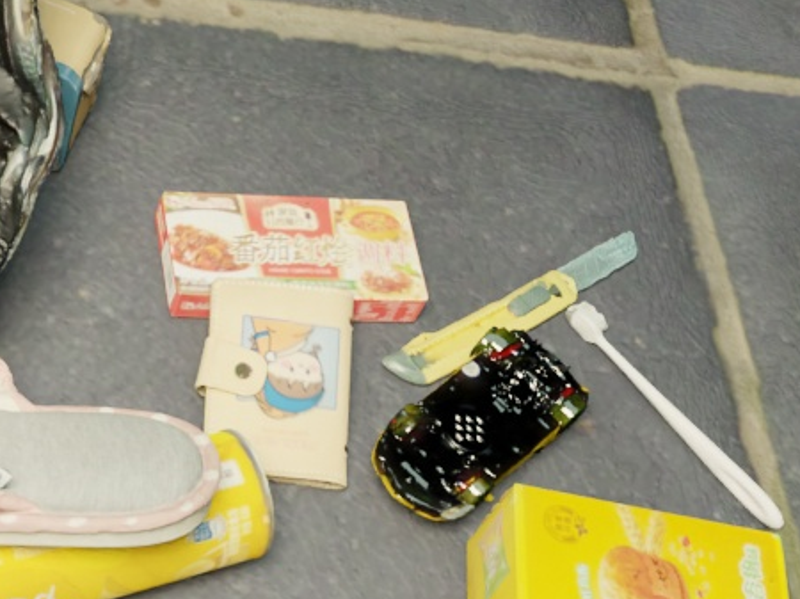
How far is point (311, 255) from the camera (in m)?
0.94
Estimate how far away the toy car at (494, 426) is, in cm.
91.4
